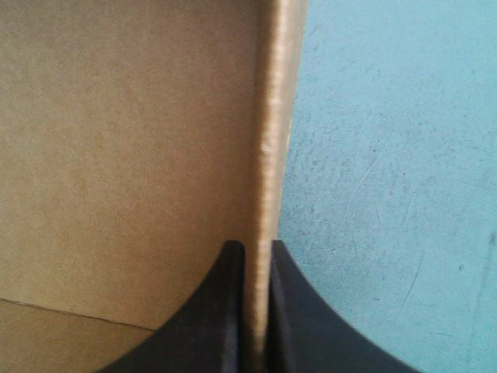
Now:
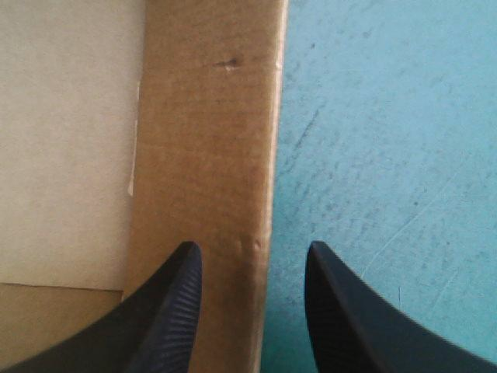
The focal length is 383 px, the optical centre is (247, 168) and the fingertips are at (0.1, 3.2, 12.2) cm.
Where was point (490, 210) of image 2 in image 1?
[428, 147]
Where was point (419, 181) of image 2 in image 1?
[373, 135]
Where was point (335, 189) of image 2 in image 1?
[316, 150]
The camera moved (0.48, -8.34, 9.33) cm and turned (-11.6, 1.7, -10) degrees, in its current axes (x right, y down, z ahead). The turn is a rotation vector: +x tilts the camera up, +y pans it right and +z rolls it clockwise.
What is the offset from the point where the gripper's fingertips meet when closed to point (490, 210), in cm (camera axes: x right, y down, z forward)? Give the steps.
In image 1: (428, 147)
Lens distortion: small
With the camera's turn undone = (428, 147) rotated by (11.6, -1.7, 10) degrees = (426, 100)
Disparity in y = 100 − 210 = -110 px
Pixels from centre = 100 − 168 = -68 px
Depth = (focal length × move down − pixels from centre × move ahead) / disparity = (383 × (-8.34) − (-68) × 9.33) / (-110) = (-3194.22 − (-634.44)) / (-110) = -2559.78 / (-110) = 23.3 cm
Right of the camera ≈ 14.6 cm
Down from the camera ≈ 2.5 cm
Offset = (right, down, depth) − fingertips = (14.6, 2.5, 23.3) − (0.1, 3.2, 12.2) = (14.5, -0.7, 11.1) cm
Between the fingers? no
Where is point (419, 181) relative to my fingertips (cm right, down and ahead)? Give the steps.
In image 1: (373, 135)
Lens distortion: small
With the camera's turn undone = (373, 135) rotated by (11.6, -1.7, 10) degrees = (375, 78)
Disparity in y = 78 − 181 = -103 px
Pixels from centre = 78 − 168 = -90 px
Depth = (focal length × move down − pixels from centre × move ahead) / disparity = (383 × (-8.34) − (-90) × 9.33) / (-103) = (-3194.22 − (-839.7)) / (-103) = -2354.52 / (-103) = 22.9 cm
Right of the camera = (x − centre x) × depth / focal length = (419 − 247) × 22.9 / 383 = 10.3 cm
Down from the camera = (y − centre y) × depth / focal length = (181 − 168) × 22.9 / 383 = 0.8 cm
Offset = (right, down, depth) − fingertips = (10.3, 0.8, 22.9) − (0.1, 3.2, 12.2) = (10.2, -2.4, 10.7) cm
Between the fingers? no
